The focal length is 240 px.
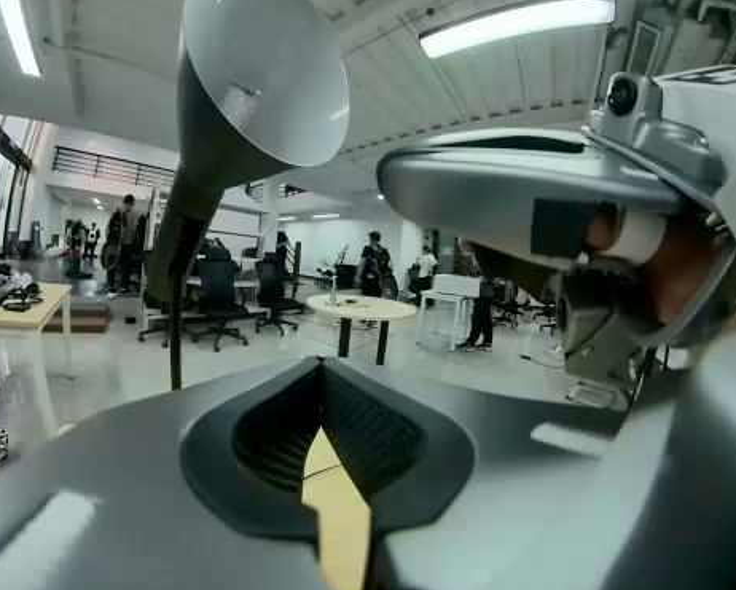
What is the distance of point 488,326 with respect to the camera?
5.545 m

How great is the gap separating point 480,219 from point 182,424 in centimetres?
11.3

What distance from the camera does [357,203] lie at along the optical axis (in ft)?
23.845

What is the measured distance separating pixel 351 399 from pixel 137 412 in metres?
0.074

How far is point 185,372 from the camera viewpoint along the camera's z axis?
2845 mm

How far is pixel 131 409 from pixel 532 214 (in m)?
0.138

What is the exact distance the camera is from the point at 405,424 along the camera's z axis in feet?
0.246

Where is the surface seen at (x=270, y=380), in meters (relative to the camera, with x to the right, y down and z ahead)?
(-0.037, 0.035, 0.090)

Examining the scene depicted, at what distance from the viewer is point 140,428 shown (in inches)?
1.93

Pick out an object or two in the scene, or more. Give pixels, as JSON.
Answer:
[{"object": "shade", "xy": [265, 67]}]

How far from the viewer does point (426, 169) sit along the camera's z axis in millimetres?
75

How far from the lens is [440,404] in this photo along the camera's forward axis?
83 mm

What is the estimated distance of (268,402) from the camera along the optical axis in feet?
0.259

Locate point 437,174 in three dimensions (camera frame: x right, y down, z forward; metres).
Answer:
(0.024, -0.039, 0.074)
